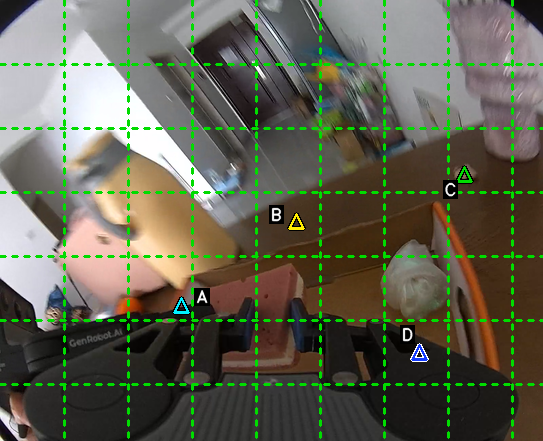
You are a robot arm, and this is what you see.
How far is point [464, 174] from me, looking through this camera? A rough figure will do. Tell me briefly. The camera depth at point [464, 174] is 27 centimeters.
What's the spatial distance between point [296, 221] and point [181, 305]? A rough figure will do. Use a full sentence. The segment joining point [296, 221] and point [181, 305] has a length of 23 centimeters.
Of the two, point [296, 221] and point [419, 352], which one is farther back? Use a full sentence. Between point [296, 221] and point [419, 352], the object deeper in the scene is point [296, 221].
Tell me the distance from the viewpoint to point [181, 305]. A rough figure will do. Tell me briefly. Point [181, 305] appears at a camera distance of 32 centimeters.
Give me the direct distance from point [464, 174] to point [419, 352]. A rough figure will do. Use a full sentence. The real-world distance between point [464, 174] and point [419, 352] is approximately 33 centimeters.
